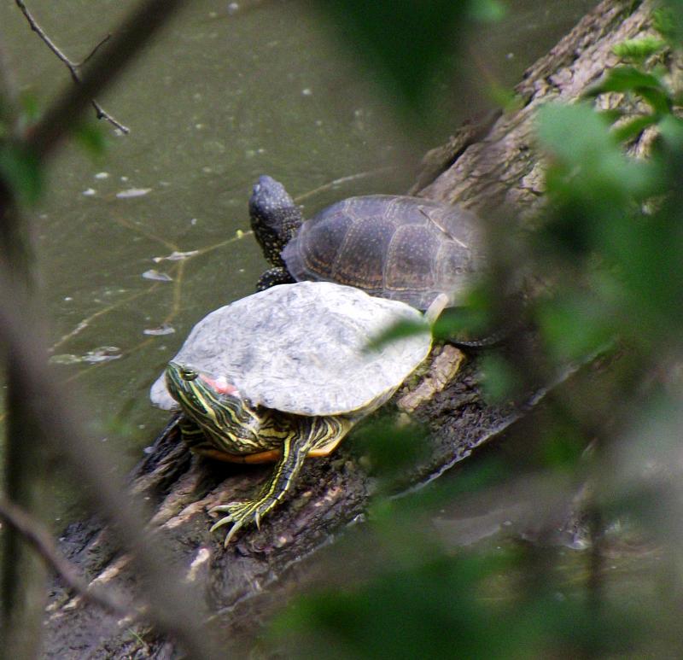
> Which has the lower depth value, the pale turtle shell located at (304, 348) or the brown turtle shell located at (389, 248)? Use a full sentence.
Between the pale turtle shell located at (304, 348) and the brown turtle shell located at (389, 248), the one more in the foreground is the pale turtle shell.
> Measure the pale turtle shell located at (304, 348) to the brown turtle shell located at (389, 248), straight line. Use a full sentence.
The actual distance between the pale turtle shell located at (304, 348) and the brown turtle shell located at (389, 248) is close to 18 centimetres.
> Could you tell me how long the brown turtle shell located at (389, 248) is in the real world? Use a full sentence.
The span of the brown turtle shell located at (389, 248) along its longest direction is 16 centimetres.
